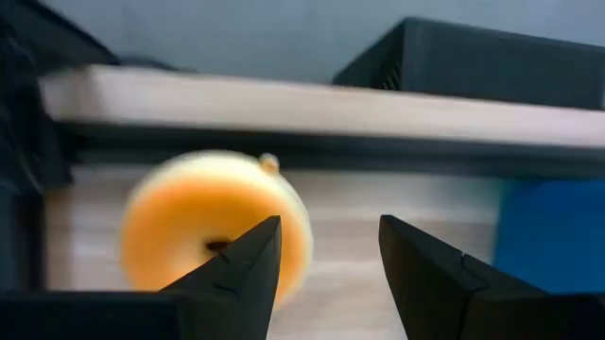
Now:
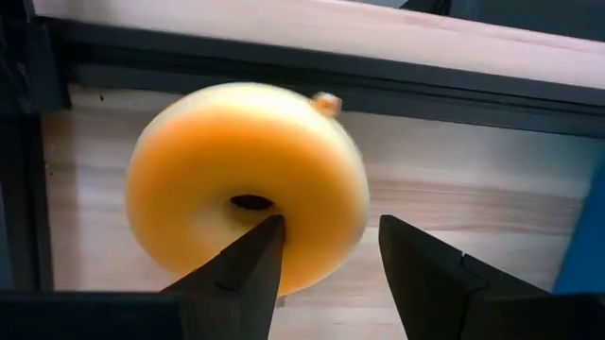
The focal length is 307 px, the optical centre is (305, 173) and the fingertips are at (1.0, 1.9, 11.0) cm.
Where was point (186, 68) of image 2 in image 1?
[161, 148]
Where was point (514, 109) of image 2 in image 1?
[436, 159]
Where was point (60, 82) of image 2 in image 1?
[63, 165]
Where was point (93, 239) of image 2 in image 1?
[83, 282]
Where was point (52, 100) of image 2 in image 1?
[57, 177]
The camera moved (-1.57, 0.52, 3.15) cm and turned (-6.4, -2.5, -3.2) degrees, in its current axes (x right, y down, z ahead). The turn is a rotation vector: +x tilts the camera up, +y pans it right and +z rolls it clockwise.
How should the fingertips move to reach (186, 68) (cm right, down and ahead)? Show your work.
Same point in image 1: (161, 148)
Lens distortion: small
Without the rotation = (161, 148) rotated by (6.4, 2.5, 3.2) degrees = (177, 106)
Shift in y = 106 - 68 = 38 px
Pixels from centre = 106 - 173 = -67 px
Depth = (focal length · move down - pixels from centre · move ahead) / shift = (307 · 0.52 - (-67) · 3.15) / 38 = (159.64 - (-211.05)) / 38 = 370.69 / 38 = 9.8 cm
Right of the camera = (x - centre x) · depth / focal length = (186 - 305) · 9.8 / 307 = -3.8 cm
Down from the camera = (y - centre y) · depth / focal length = (68 - 173) · 9.8 / 307 = -3.4 cm
From the fingertips = (right, down, depth) - fingertips = (-3.8, -3.4, 9.8) - (1.0, 1.9, 11.0) = (-4.8, -5.3, -1.2) cm
Between the fingers? no
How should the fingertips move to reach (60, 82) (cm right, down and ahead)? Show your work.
Same point in image 1: (63, 165)
Lens distortion: small
Without the rotation = (63, 165) rotated by (6.4, 2.5, 3.2) degrees = (83, 118)
Shift in y = 118 - 82 = 36 px
Pixels from centre = 118 - 173 = -55 px
Depth = (focal length · move down - pixels from centre · move ahead) / shift = (307 · 0.52 - (-55) · 3.15) / 36 = (159.64 - (-173.25)) / 36 = 332.89 / 36 = 9.2 cm
Right of the camera = (x - centre x) · depth / focal length = (60 - 305) · 9.2 / 307 = -7.3 cm
Down from the camera = (y - centre y) · depth / focal length = (82 - 173) · 9.2 / 307 = -2.7 cm
From the fingertips = (right, down, depth) - fingertips = (-7.3, -2.7, 9.2) - (1.0, 1.9, 11.0) = (-8.3, -4.6, -1.8) cm
Between the fingers? no
